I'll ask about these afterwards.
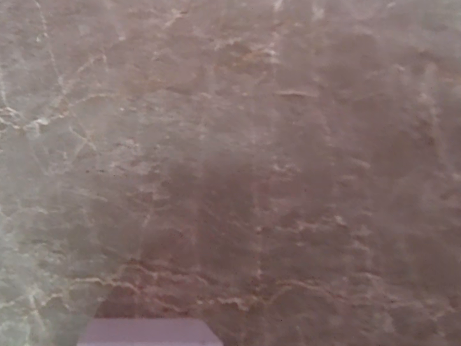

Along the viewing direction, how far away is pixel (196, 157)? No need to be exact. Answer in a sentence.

Measured from the camera, pixel (196, 157) is 12 centimetres away.

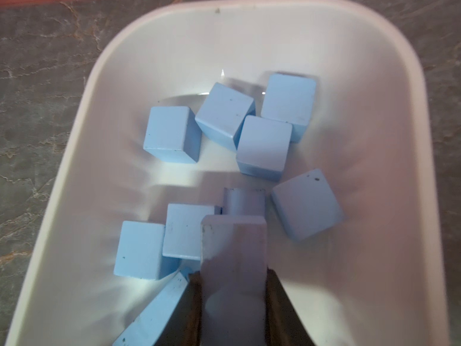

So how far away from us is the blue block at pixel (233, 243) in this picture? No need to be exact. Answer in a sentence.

The camera's distance to the blue block at pixel (233, 243) comes out to 8 centimetres.

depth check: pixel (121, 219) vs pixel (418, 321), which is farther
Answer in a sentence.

Between pixel (418, 321) and pixel (121, 219), the one that lies farther from the camera is pixel (121, 219).

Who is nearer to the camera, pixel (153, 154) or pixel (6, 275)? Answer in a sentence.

Out of pixel (153, 154) and pixel (6, 275), closest to the camera is pixel (153, 154).

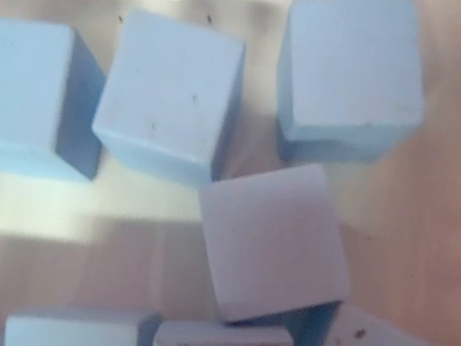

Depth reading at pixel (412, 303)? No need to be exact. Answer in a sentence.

Pixel (412, 303) has a depth from the camera of 12 centimetres.

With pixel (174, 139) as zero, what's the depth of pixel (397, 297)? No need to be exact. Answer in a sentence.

The difference in camera distance, pixel (397, 297) minus pixel (174, 139), is 2 centimetres.

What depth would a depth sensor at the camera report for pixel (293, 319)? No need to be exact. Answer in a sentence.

Pixel (293, 319) is at a depth of 10 centimetres.

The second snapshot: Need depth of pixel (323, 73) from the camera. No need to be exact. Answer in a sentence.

The photo places pixel (323, 73) at a depth of 13 centimetres.

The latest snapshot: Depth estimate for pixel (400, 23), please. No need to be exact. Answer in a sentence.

The z-distance from the camera to pixel (400, 23) is 11 centimetres.

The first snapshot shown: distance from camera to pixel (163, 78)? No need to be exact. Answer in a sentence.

The scene depth at pixel (163, 78) is 12 centimetres.

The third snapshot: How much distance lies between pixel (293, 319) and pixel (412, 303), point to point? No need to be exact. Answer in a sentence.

The distance from pixel (293, 319) to pixel (412, 303) is 4 centimetres.

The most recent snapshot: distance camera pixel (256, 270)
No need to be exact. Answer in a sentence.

Pixel (256, 270) is at a depth of 10 centimetres.

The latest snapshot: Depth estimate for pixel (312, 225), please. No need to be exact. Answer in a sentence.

The camera sees pixel (312, 225) at a depth of 10 centimetres.

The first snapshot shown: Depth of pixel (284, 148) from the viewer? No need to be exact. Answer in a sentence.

Pixel (284, 148) appears at a camera distance of 13 centimetres.

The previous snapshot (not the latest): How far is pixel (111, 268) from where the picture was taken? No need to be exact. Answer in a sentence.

By my estimate, pixel (111, 268) is 13 centimetres from the camera.

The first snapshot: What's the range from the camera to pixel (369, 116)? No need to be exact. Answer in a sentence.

By my estimate, pixel (369, 116) is 14 centimetres from the camera.

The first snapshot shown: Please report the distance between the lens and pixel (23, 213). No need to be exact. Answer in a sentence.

From the lens, pixel (23, 213) is about 11 centimetres away.

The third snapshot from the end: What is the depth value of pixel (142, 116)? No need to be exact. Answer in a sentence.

The estimated depth of pixel (142, 116) from the camera is 12 centimetres.

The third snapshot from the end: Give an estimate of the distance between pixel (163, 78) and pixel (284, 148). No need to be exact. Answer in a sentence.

Measured in 3D, the distance from pixel (163, 78) to pixel (284, 148) is 4 centimetres.

